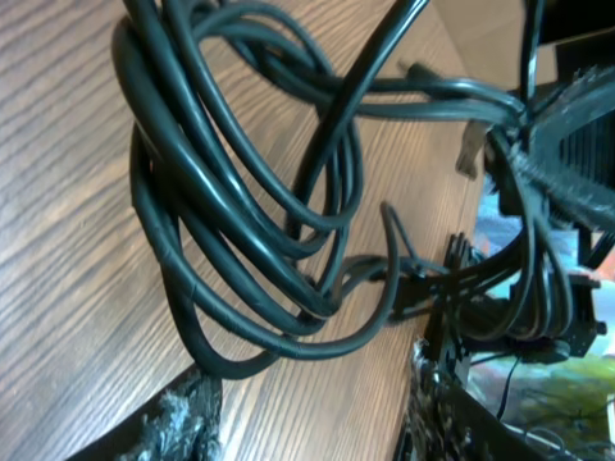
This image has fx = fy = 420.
Prompt: Which would the camera see as farther away: point <112, 103> or point <158, 411>?
1) point <158, 411>
2) point <112, 103>
Response: 2) point <112, 103>

Prompt: In this image, which is closer: point <499, 176> or point <559, 39>?
1) point <559, 39>
2) point <499, 176>
Response: 2) point <499, 176>

Prompt: For this photo, is point <242, 432> or point <57, 327> closer to the camera?
1) point <242, 432>
2) point <57, 327>
Response: 2) point <57, 327>

Prompt: Check: point <90, 155> nearer than 20 centimeters to camera?
1) No
2) Yes
Response: 1) No

